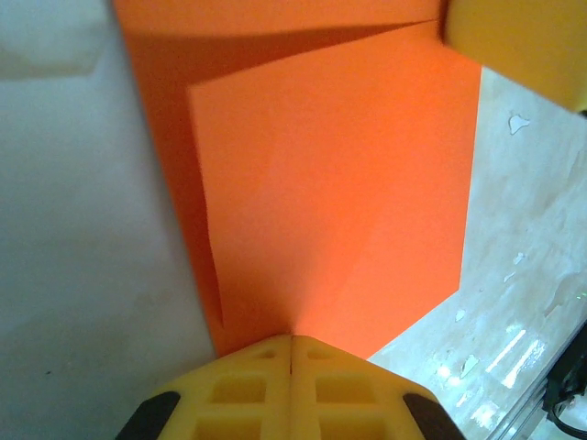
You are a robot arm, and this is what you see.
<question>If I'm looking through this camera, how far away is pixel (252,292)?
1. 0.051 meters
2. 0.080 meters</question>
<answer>2</answer>
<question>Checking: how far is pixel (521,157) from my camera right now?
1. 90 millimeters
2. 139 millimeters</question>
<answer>2</answer>
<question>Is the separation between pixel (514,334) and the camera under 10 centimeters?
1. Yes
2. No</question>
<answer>2</answer>
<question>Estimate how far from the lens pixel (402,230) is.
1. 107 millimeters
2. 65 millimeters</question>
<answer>1</answer>
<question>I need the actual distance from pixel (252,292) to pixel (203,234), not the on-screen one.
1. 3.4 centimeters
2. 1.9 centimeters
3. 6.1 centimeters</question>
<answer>2</answer>
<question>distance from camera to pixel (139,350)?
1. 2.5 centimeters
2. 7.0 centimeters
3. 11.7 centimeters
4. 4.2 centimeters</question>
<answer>2</answer>
